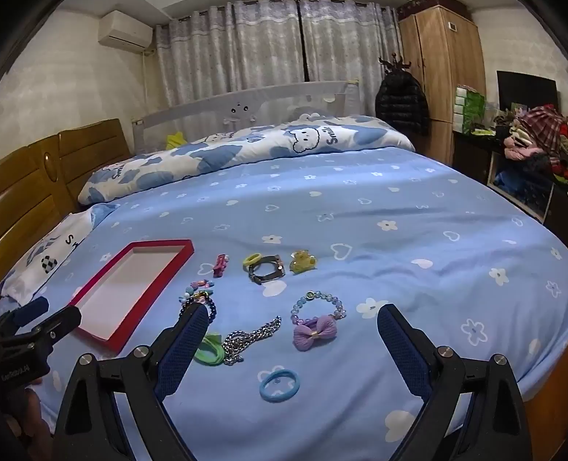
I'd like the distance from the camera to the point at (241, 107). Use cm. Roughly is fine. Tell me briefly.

From the viewpoint of this photo, the point at (241, 107) is 152 cm away.

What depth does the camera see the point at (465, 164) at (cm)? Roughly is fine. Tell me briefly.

The estimated depth of the point at (465, 164) from the camera is 148 cm.

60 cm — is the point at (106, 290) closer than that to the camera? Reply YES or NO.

YES

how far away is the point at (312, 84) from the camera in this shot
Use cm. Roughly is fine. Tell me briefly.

The depth of the point at (312, 84) is 145 cm.

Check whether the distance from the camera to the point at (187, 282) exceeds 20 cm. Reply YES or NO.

YES

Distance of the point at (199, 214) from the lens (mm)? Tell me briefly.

The point at (199, 214) lies at roughly 629 mm from the camera.

